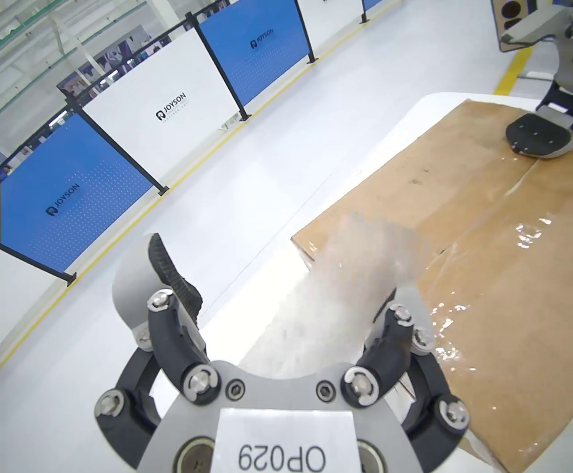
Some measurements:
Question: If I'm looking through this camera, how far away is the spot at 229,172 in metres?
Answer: 2.15 meters

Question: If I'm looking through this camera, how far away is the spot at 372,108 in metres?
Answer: 1.75 meters

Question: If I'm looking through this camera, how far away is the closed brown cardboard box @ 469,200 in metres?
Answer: 0.19 meters

